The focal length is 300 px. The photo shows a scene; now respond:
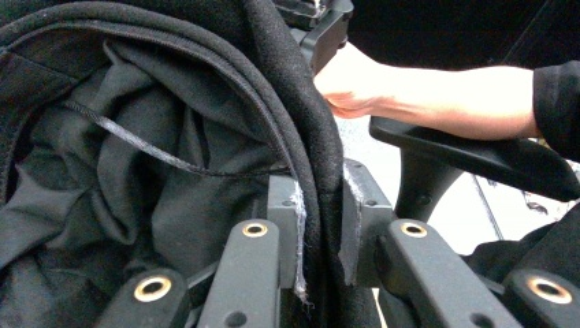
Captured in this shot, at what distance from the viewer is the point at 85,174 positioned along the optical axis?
0.547 feet

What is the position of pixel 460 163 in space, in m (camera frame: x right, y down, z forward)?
(0.197, 0.000, 0.339)

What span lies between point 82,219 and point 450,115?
32.8 cm

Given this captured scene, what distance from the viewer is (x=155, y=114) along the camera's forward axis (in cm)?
12.9

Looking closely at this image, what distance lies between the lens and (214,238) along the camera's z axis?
15.0 cm

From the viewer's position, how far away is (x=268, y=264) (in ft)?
0.199

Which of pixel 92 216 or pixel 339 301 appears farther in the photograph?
pixel 92 216

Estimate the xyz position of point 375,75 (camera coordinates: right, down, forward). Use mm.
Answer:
(76, -76, 257)

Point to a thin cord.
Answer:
(137,146)

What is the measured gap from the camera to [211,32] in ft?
0.321

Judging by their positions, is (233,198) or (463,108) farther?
(463,108)

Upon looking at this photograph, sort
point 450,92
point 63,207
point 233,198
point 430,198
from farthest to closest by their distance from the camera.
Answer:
point 430,198 > point 450,92 > point 63,207 > point 233,198

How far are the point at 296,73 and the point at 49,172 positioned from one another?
0.159m

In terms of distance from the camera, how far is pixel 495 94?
0.988 feet

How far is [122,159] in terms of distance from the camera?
149 millimetres

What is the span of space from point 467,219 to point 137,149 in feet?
4.611

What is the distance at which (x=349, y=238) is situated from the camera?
85 millimetres

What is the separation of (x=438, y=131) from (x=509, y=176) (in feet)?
0.290
